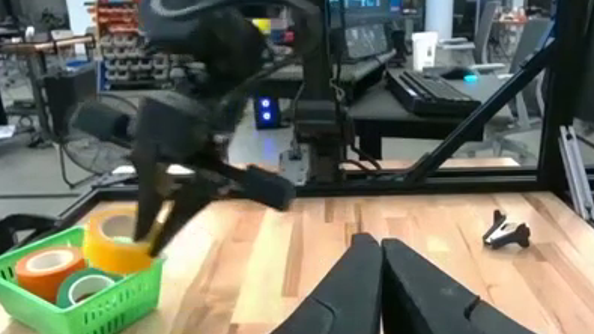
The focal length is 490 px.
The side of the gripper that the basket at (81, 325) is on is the left.
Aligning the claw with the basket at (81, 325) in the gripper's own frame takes 0.23 meters left and 0.21 meters down.
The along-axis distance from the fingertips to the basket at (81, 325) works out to 0.25 meters.
